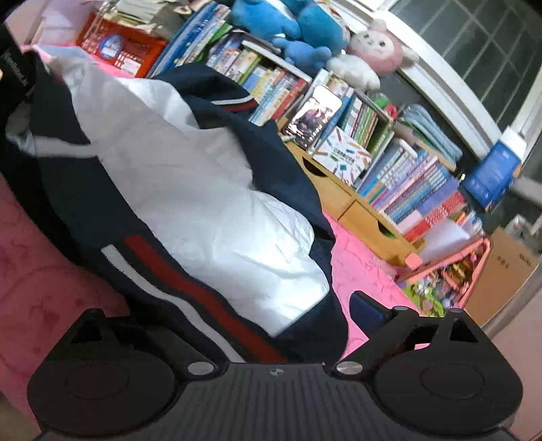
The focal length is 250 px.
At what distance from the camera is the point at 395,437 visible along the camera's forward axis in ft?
0.104

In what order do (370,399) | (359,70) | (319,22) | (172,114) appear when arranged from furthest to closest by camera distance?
(359,70)
(319,22)
(172,114)
(370,399)

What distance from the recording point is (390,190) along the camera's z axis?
587 millimetres

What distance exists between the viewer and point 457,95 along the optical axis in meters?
0.572

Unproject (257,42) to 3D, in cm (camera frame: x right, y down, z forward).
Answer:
(-4.5, -45.9, 48.7)

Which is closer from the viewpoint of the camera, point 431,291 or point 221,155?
point 221,155

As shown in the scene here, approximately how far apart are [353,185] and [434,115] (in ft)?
1.371

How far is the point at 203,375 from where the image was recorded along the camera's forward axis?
5.4 cm

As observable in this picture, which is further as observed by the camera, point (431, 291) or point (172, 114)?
point (431, 291)

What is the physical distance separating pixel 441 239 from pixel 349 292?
0.400 meters

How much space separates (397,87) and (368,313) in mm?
776

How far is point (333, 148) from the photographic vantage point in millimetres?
544

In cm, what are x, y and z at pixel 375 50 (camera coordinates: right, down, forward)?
(25.9, -47.6, 50.1)

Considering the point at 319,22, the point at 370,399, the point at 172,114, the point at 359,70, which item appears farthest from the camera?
the point at 359,70

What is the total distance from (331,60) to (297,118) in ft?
0.631

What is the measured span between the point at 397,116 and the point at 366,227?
0.342m

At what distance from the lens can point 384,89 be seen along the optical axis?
62.7cm

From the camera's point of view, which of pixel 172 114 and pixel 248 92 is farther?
pixel 248 92

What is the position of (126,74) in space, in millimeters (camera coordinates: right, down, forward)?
(-375, -396, 464)

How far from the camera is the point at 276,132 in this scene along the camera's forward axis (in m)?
0.506

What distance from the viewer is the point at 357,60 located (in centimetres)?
53.1

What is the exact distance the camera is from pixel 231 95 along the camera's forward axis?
1.570 feet

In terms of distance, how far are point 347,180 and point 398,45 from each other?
0.431 metres
